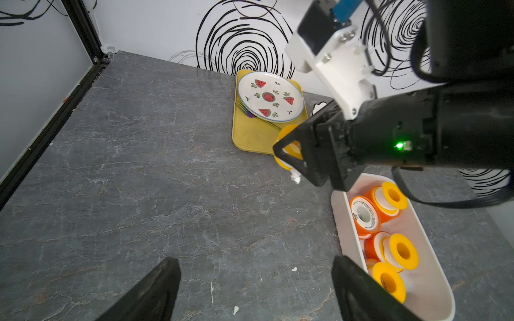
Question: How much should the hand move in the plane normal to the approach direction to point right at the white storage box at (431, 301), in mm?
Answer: It's 309 millimeters to the right and 258 millimeters down.

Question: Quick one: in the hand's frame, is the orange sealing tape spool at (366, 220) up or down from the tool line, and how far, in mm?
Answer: You'd move 171 millimeters down.

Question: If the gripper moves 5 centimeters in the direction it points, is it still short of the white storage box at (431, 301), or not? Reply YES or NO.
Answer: YES

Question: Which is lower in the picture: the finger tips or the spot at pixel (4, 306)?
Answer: In the picture, the spot at pixel (4, 306) appears lower than the finger tips.

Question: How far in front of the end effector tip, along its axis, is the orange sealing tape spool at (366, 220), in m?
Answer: 0.209 meters more.

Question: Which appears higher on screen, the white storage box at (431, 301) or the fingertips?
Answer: The fingertips are higher in the picture.

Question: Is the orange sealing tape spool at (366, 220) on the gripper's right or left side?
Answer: Should be right.

